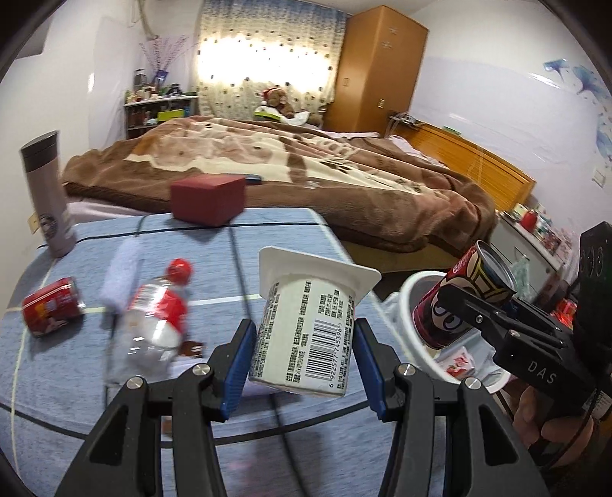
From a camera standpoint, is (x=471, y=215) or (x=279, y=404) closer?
(x=279, y=404)

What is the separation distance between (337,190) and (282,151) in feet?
1.254

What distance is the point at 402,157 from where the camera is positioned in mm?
1258

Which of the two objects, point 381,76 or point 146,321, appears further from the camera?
point 381,76

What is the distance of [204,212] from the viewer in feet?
1.084

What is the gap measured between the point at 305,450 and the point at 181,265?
220 millimetres

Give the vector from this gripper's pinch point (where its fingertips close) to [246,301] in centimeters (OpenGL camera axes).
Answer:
(-6.4, -0.8, -13.1)

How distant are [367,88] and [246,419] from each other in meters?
2.242

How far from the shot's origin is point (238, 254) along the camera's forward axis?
1.049ft

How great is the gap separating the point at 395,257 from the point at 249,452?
727mm

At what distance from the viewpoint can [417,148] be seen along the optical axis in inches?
63.59

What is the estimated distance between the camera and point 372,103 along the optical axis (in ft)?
5.453

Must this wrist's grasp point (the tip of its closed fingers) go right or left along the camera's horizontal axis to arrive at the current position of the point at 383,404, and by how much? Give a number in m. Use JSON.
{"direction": "right", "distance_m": 0.027}

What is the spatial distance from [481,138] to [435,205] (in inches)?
41.95

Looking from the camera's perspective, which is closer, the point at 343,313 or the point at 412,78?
the point at 343,313

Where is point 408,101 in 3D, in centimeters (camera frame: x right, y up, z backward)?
(100.7, 155.4, -168.6)

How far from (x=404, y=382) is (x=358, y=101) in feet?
7.329

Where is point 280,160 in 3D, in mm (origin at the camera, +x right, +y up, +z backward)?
(-86, 397, -844)

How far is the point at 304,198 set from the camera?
0.605 meters

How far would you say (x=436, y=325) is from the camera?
6.13 inches

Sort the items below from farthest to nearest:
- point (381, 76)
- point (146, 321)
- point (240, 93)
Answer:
point (240, 93) > point (381, 76) > point (146, 321)

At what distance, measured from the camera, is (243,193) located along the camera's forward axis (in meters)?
0.392

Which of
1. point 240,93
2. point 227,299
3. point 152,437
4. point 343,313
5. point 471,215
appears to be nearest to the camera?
point 152,437

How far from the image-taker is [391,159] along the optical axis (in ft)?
3.432

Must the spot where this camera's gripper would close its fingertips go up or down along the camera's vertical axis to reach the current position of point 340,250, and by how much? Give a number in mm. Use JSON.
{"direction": "up", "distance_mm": 55}

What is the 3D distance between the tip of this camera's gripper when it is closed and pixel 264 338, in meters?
0.040

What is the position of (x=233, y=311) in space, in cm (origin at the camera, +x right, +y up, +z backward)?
(-7.6, -5.2, -24.7)
